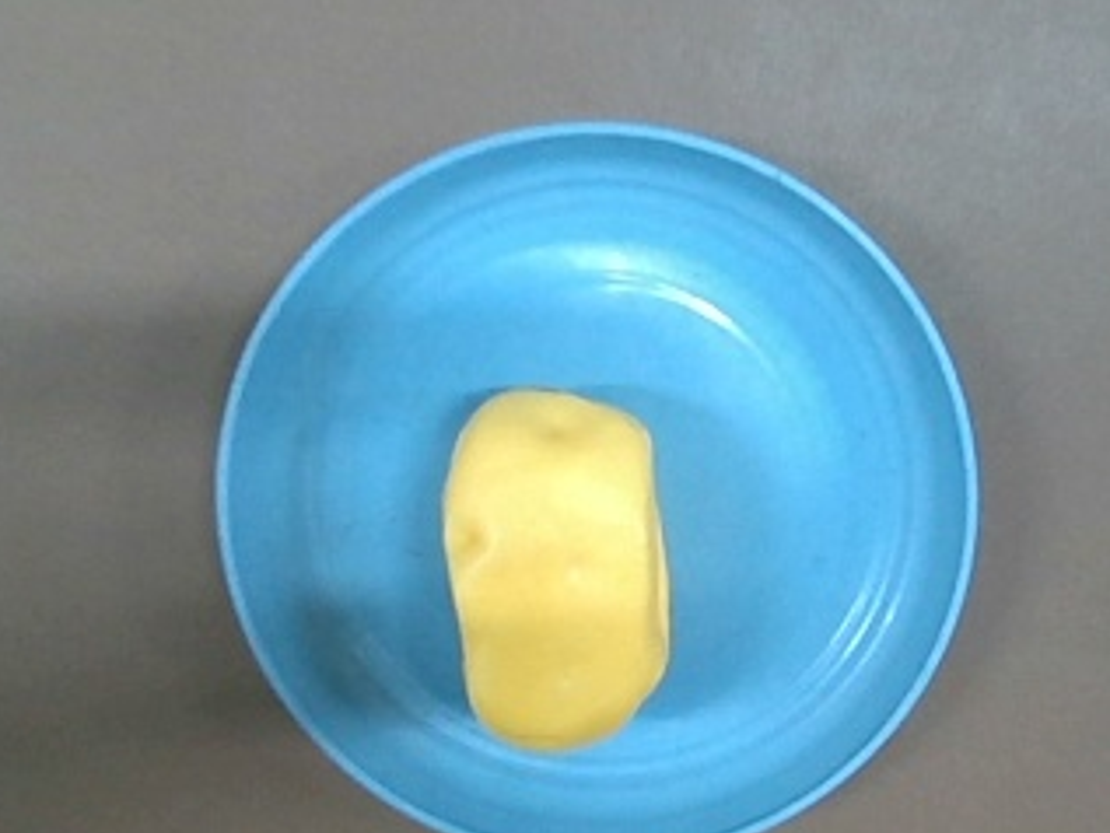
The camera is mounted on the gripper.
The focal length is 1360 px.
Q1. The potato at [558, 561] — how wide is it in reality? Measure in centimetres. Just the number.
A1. 5.3

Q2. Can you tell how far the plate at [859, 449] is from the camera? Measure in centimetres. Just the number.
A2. 36.2

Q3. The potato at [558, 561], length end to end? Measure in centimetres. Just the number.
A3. 9.0

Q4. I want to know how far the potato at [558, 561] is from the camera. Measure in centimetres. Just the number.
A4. 32.6

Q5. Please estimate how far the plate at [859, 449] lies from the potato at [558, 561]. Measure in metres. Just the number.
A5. 0.089

